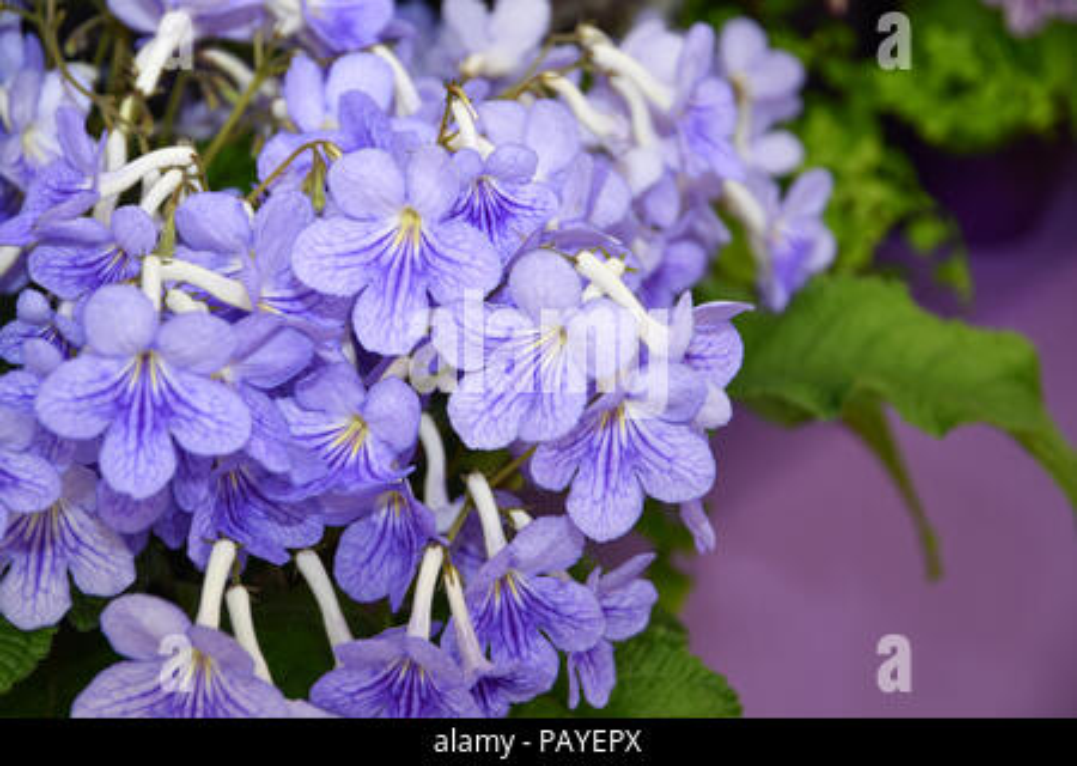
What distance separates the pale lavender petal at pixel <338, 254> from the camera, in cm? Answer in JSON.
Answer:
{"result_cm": 31.9}
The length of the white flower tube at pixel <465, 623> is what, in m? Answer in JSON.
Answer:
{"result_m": 0.018}
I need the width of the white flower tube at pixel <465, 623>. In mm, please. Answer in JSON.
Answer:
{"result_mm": 3}
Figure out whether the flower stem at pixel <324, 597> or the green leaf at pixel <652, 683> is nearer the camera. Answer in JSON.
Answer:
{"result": "flower stem"}
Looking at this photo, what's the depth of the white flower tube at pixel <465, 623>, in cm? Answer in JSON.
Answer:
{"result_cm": 32.8}
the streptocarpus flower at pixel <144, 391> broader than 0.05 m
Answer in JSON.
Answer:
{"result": false}
